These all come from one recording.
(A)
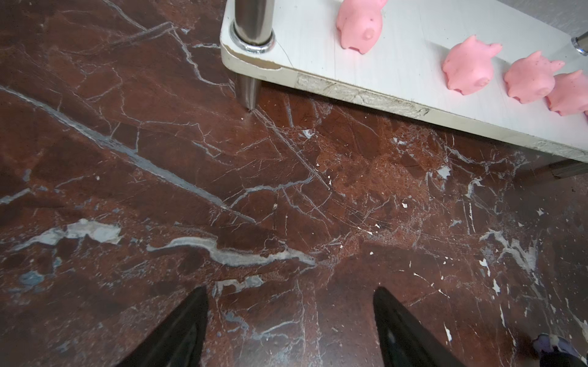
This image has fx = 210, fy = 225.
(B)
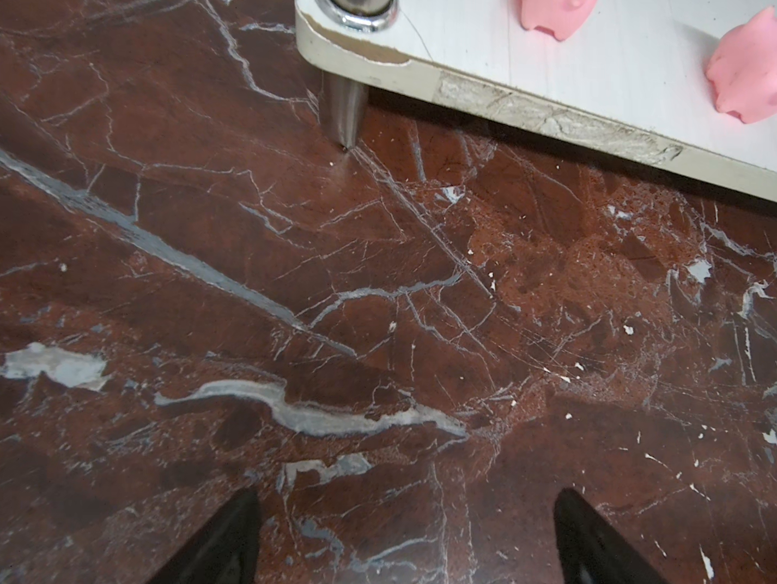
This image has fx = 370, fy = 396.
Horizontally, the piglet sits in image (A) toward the right.
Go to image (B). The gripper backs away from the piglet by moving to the left.
